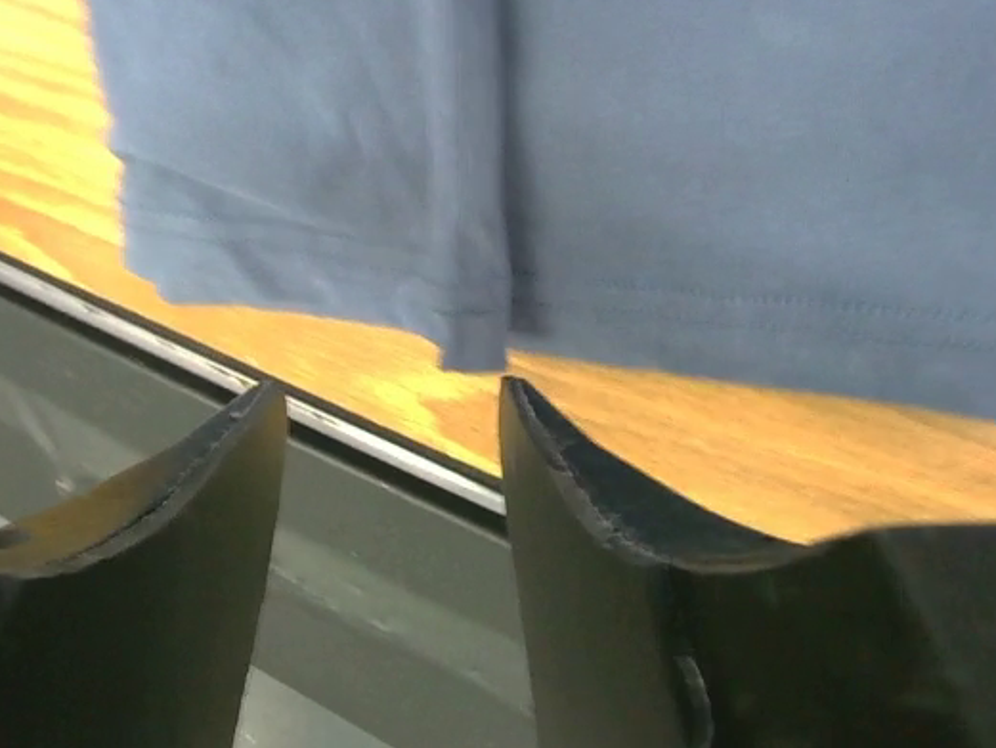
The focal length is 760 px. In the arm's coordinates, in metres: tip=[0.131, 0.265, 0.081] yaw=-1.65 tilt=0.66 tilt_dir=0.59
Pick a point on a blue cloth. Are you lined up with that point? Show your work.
Blue cloth: at (670, 104)
Spot straight below the gripper: (488, 308)
Offset right in the picture ≈ 0.040 m
Offset up in the picture ≈ 0.052 m
Picture right, in the arm's axes = (cos(yaw), sin(yaw)) = (cos(-1.65), sin(-1.65)) = (-0.079, -0.997)
Picture up, in the arm's axes = (-sin(yaw), cos(yaw)) = (0.997, -0.079)
Move = offset right * picture right + offset up * picture up = 0.040 * (-0.079, -0.997) + 0.052 * (0.997, -0.079) = (0.049, -0.044) m
Target = tip + move = (0.131, 0.265) + (0.049, -0.044) = (0.180, 0.221) m
Distance to move = sqrt(0.049^2 + (-0.044)^2) = 0.066 m
Lined up (within 0.02 m)? 0.066 >= 0.02, so no
